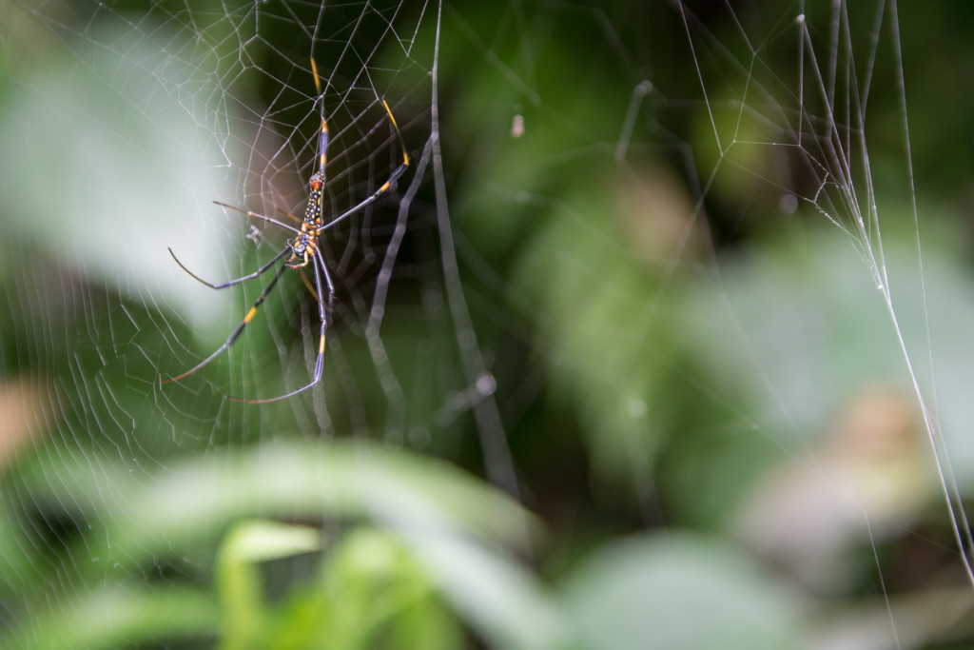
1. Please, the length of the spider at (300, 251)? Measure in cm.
Around 10.5 cm.
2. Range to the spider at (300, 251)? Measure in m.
Around 0.290 m.
